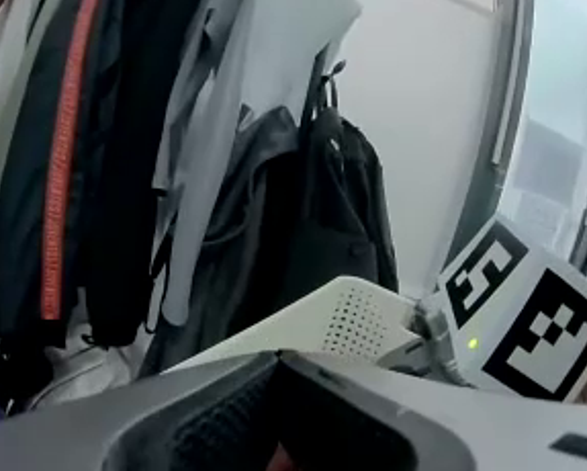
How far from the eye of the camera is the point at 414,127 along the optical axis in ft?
3.52

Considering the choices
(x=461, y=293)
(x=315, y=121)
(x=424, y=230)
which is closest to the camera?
(x=461, y=293)

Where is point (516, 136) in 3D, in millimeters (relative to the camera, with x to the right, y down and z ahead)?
(930, -388, 1098)

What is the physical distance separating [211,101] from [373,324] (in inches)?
14.27

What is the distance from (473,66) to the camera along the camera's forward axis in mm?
1034

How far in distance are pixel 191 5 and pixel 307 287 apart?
0.47 metres

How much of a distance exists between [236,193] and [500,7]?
4.562 feet

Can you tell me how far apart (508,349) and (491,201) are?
1.24 meters

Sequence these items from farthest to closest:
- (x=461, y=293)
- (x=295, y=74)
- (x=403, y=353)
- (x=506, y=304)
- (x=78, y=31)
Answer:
1. (x=295, y=74)
2. (x=78, y=31)
3. (x=403, y=353)
4. (x=461, y=293)
5. (x=506, y=304)

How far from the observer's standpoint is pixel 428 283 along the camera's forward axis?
1246 millimetres

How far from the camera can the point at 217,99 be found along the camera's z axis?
0.38 metres

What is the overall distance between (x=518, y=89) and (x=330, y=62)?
976 millimetres

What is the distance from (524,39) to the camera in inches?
38.36

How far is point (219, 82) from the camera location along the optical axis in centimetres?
37.9

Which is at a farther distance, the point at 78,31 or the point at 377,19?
the point at 377,19

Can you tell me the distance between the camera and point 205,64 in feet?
1.30

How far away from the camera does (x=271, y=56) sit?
52.3cm

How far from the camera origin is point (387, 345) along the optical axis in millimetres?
380

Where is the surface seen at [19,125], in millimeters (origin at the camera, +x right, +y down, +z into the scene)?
(-370, -141, 311)

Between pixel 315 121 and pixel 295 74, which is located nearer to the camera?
pixel 315 121

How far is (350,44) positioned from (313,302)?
1.01m

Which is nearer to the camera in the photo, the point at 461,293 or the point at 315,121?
the point at 461,293

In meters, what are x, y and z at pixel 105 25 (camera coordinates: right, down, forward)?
(-0.256, -0.284, 0.321)
